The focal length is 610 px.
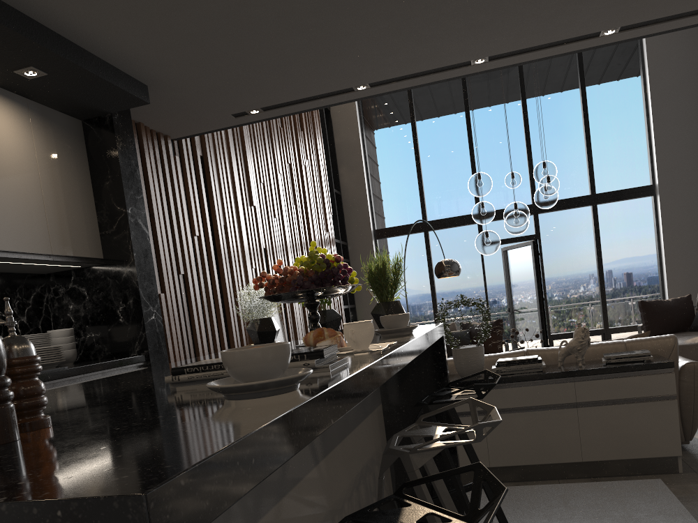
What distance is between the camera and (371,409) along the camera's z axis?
2.37 meters

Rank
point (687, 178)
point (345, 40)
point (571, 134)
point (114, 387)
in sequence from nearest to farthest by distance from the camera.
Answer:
point (114, 387) < point (345, 40) < point (687, 178) < point (571, 134)

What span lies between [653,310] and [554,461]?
16.5 ft

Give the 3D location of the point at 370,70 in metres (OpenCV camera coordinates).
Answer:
(0.13, -1.12, 3.85)

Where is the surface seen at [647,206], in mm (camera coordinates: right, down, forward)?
(4481, -813, 9443)

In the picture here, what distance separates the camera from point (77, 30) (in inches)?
115

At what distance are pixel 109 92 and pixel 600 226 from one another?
8.05 metres

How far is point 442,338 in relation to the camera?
2521 mm

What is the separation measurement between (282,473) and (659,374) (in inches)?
121

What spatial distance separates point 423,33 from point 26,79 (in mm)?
1992

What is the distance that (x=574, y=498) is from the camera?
2.73m

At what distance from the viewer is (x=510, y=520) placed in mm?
2562

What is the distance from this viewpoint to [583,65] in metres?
9.78

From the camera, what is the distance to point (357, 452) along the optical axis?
2054mm

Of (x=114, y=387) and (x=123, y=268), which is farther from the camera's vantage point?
(x=123, y=268)

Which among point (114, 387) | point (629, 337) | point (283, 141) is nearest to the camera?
point (114, 387)

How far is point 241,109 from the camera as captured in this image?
13.8 feet

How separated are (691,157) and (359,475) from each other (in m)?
8.85

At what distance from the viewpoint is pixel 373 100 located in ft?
34.5

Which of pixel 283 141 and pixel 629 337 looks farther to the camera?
pixel 283 141

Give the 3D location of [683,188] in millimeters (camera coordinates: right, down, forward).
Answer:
(4819, -1027, 9095)

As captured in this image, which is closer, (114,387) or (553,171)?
(114,387)

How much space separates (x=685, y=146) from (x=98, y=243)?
27.8 feet
